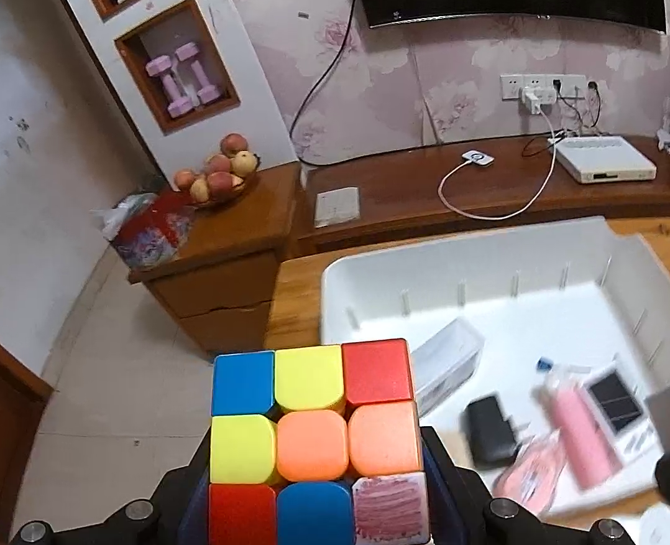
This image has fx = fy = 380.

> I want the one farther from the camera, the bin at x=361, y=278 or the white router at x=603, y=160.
The white router.
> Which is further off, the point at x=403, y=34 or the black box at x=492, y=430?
The point at x=403, y=34.
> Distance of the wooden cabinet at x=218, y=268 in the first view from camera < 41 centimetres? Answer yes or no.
No.
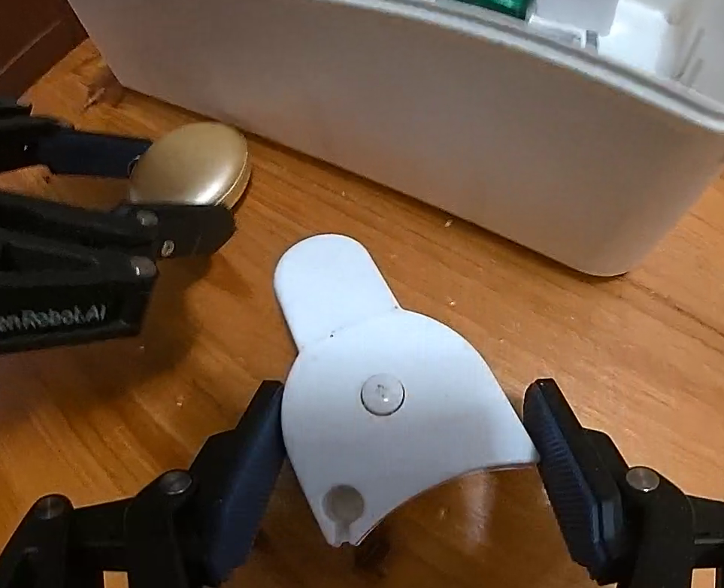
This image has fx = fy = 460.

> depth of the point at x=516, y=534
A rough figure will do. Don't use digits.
Eleven centimetres.
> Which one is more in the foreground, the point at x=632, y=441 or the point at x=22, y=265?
The point at x=22, y=265.
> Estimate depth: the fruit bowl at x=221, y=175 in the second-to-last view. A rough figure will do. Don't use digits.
One hundred one centimetres.
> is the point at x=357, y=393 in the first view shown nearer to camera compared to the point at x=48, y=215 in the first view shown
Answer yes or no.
Yes.
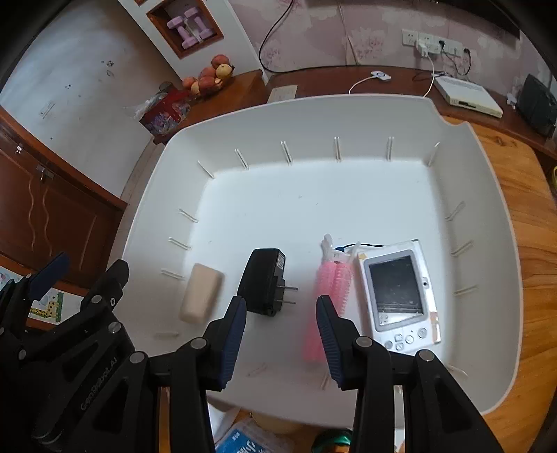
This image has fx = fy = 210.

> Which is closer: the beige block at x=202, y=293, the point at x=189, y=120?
The beige block at x=202, y=293.
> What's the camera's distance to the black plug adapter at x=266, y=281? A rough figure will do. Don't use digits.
Eighteen centimetres.
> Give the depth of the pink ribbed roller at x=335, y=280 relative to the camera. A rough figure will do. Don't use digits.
Sixteen centimetres.
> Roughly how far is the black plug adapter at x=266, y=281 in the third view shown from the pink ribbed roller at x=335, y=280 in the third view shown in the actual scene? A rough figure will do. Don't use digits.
Six centimetres.
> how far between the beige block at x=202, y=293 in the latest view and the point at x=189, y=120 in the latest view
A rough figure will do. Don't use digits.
Eighty-six centimetres.
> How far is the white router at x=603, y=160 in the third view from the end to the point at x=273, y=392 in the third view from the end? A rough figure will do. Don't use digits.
One hundred twenty-six centimetres.
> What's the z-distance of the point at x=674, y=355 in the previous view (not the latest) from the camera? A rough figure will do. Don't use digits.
Thirteen centimetres.
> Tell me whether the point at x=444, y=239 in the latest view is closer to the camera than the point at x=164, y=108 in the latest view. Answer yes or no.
Yes.
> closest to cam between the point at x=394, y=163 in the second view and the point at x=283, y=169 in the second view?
The point at x=394, y=163 in the second view.
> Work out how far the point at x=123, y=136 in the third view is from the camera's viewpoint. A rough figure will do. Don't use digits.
One hundred thirty-eight centimetres.
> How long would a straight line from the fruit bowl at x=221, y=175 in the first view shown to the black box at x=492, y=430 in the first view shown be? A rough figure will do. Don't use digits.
Ninety-five centimetres.
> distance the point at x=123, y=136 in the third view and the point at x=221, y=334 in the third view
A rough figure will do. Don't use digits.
Two hundred nineteen centimetres.
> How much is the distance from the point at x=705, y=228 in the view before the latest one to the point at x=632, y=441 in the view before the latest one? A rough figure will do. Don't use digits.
Ten centimetres.
